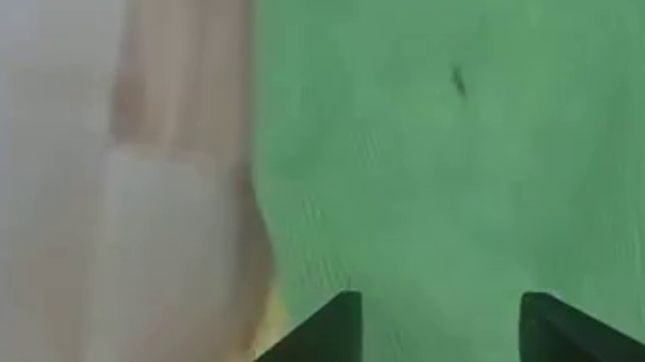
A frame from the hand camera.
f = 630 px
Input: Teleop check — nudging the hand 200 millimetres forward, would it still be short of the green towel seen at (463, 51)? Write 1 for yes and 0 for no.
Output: 0
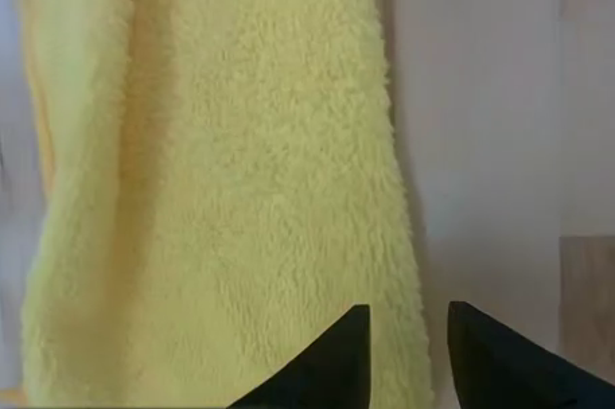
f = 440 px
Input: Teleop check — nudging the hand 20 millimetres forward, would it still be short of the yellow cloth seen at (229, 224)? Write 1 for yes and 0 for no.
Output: 1
